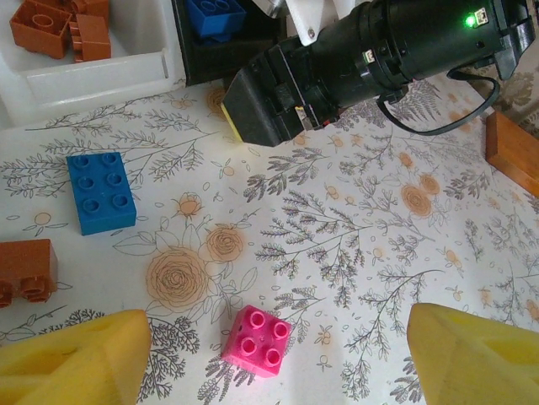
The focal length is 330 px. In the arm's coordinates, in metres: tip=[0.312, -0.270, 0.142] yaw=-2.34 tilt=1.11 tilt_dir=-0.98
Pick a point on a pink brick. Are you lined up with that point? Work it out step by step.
Pink brick: pixel (255, 348)
Where the gripper would land if lowered vertically: (195, 378)
Error right in the picture ≈ 0.027 m
Error up in the picture ≈ 0.014 m
Picture right, in the arm's axes = (cos(yaw), sin(yaw)) = (cos(-2.34), sin(-2.34)) = (-0.696, -0.718)
Picture up, in the arm's axes = (-sin(yaw), cos(yaw)) = (0.718, -0.696)
Move = error right · picture right + error up · picture up = 0.027 · (-0.696, -0.718) + 0.014 · (0.718, -0.696) = (-0.009, -0.029) m
New position = tip + move = (0.312, -0.270) + (-0.009, -0.029) = (0.303, -0.299) m
Length of the move = √((-0.009)² + (-0.029)²) = 0.030 m
Lined up (within 0.02 m)? 0.030 ≥ 0.02, so no
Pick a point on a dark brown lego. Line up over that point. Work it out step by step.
Dark brown lego: pixel (29, 261)
Where the gripper would land if lowered vertically: (195, 378)
Error right in the picture ≈ -0.093 m
Error up in the picture ≈ 0.042 m
Picture right, in the arm's axes = (cos(yaw), sin(yaw)) = (cos(-2.34), sin(-2.34)) = (-0.696, -0.718)
Picture up, in the arm's axes = (-sin(yaw), cos(yaw)) = (0.718, -0.696)
Move = error right · picture right + error up · picture up = -0.093 · (-0.696, -0.718) + 0.042 · (0.718, -0.696) = (0.095, 0.038) m
New position = tip + move = (0.312, -0.270) + (0.095, 0.038) = (0.407, -0.232) m
Length of the move = √(0.095² + 0.038²) = 0.102 m
Lined up before the move (within 0.02 m)? 0.102 ≥ 0.02, so no
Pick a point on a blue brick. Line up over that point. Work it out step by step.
Blue brick: pixel (102, 191)
Where the gripper would land if lowered vertically: (195, 378)
Error right in the picture ≈ -0.075 m
Error up in the picture ≈ 0.096 m
Picture right, in the arm's axes = (cos(yaw), sin(yaw)) = (cos(-2.34), sin(-2.34)) = (-0.696, -0.718)
Picture up, in the arm's axes = (-sin(yaw), cos(yaw)) = (0.718, -0.696)
Move = error right · picture right + error up · picture up = -0.075 · (-0.696, -0.718) + 0.096 · (0.718, -0.696) = (0.121, -0.013) m
New position = tip + move = (0.312, -0.270) + (0.121, -0.013) = (0.433, -0.283) m
Length of the move = √(0.121² + (-0.013)²) = 0.122 m
Lined up before the move (within 0.02 m)? 0.122 ≥ 0.02, so no
